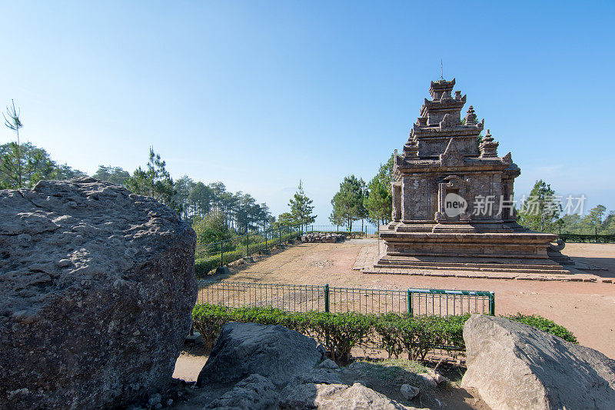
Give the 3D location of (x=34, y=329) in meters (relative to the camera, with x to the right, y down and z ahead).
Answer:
(-2.30, 1.05, 2.39)

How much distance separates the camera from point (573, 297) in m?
9.23

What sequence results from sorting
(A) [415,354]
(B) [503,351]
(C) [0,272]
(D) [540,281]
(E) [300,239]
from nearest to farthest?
(C) [0,272] → (B) [503,351] → (A) [415,354] → (D) [540,281] → (E) [300,239]

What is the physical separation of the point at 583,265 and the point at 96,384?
729 inches

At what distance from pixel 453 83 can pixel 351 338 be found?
16.4m

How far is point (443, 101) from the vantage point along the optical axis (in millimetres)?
15523

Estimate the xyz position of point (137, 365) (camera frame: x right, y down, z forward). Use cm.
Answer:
(-184, 173, 308)

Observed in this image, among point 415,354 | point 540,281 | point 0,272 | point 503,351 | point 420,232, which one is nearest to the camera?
point 0,272

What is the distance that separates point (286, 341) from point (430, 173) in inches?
497

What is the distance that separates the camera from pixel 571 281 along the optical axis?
36.4 feet

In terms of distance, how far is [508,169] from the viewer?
15156mm

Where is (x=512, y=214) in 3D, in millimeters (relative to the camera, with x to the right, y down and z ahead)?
(11166, 503, 15484)

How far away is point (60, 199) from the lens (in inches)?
138

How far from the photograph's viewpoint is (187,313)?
367 centimetres

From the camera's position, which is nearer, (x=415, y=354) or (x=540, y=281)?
(x=415, y=354)

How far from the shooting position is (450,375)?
4883mm

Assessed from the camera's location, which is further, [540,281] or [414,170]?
[414,170]

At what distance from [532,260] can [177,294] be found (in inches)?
577

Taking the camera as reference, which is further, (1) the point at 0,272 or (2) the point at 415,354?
(2) the point at 415,354

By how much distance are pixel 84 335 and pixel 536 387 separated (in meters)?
4.81

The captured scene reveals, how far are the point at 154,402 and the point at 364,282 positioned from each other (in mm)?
9101

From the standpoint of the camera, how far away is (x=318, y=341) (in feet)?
18.4

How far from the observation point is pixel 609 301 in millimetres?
8680
